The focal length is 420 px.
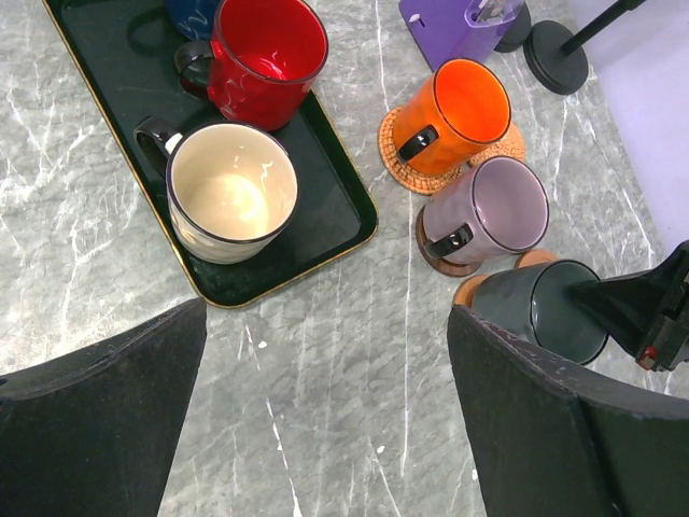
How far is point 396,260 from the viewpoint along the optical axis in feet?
1.393

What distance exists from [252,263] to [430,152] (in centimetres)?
19.6

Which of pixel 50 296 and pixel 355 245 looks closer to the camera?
pixel 50 296

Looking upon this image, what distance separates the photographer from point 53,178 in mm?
324

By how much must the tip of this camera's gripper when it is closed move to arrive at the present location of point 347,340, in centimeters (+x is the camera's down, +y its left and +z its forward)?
(5.5, -1.0, 23.7)

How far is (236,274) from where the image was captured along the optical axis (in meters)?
0.358

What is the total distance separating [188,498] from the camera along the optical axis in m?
0.312

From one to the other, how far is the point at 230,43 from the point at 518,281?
31.8cm

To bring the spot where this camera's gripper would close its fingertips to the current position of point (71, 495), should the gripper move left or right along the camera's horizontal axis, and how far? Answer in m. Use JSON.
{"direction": "left", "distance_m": 0.045}

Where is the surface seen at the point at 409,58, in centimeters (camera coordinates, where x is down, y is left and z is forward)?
(-23.7, -7.8, 49.1)

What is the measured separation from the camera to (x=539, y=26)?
1.891ft

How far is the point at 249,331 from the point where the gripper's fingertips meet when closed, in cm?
22.2

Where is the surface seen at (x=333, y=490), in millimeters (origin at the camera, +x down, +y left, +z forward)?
(193, 8, 353)

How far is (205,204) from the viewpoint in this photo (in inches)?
13.78

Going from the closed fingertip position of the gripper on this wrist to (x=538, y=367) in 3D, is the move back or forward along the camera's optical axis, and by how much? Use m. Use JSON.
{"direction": "back", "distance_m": 0.061}

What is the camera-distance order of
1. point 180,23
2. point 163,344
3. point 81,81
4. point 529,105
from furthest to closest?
point 529,105
point 180,23
point 81,81
point 163,344

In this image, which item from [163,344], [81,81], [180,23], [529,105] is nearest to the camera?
[163,344]

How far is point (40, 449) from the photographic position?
69 mm

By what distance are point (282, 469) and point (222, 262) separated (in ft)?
0.574

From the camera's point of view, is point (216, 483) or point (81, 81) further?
point (81, 81)

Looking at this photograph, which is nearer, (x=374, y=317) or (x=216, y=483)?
(x=216, y=483)

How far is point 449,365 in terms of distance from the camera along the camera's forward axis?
422 millimetres

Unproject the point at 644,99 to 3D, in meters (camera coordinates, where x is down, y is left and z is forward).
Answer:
(-0.238, -0.445, 0.615)

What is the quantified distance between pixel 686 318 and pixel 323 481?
29.5 centimetres

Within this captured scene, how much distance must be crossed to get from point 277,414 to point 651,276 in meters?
0.305

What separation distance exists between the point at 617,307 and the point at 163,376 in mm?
350

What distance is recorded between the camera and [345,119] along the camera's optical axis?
0.438 m
